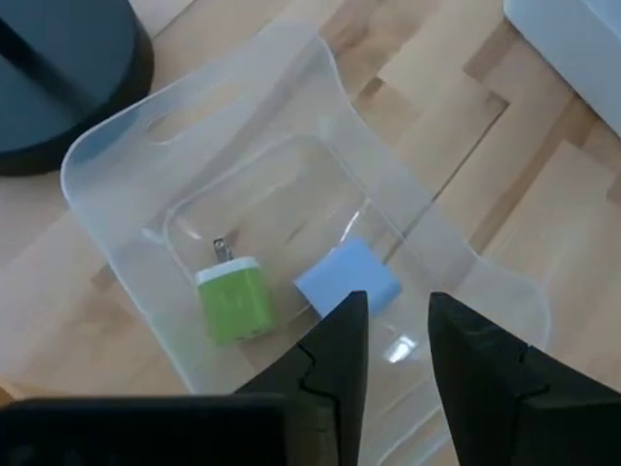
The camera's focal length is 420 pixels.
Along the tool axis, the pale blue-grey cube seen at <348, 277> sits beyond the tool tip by 4.2 inches.
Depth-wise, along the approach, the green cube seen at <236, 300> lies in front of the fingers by 3.6 inches.
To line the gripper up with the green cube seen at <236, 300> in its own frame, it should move 2.9 inches left and 1.9 inches down.
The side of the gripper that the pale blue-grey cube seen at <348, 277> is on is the left.
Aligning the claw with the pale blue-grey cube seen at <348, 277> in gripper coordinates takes 0.7 inches left and 1.6 inches down.
